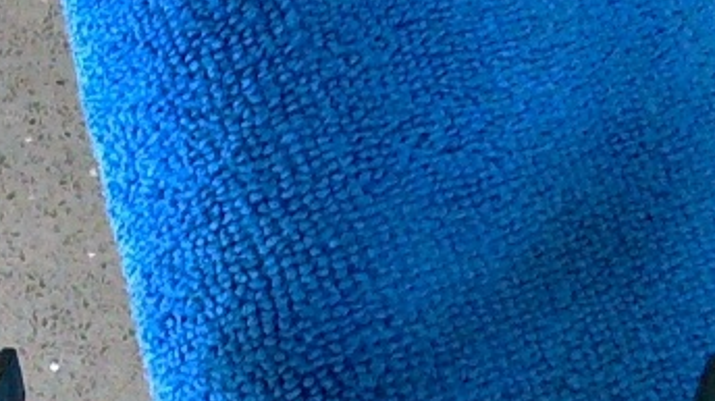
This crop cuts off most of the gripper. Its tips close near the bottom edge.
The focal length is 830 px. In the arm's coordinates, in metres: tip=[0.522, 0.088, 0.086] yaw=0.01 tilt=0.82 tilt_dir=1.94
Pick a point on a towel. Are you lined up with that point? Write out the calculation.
Towel: at (449, 200)
Spot straight below the gripper: (354, 387)
Error right in the picture ≈ 0.012 m
Error up in the picture ≈ 0.026 m
Picture right, in the arm's axes = (cos(yaw), sin(yaw)) = (cos(0.01), sin(0.01)) = (1.000, 0.010)
Picture up, in the arm's axes = (-sin(yaw), cos(yaw)) = (-0.010, 1.000)
Move = error right × picture right + error up × picture up = 0.012 × (1.000, 0.010) + 0.026 × (-0.010, 1.000) = (0.012, 0.026) m
Goal = tip + move = (0.522, 0.088) + (0.012, 0.026) = (0.534, 0.114) m
Length of the move = √(0.012² + 0.026²) = 0.029 m
Lined up (within 0.02 m)? 0.029 ≥ 0.02, so no
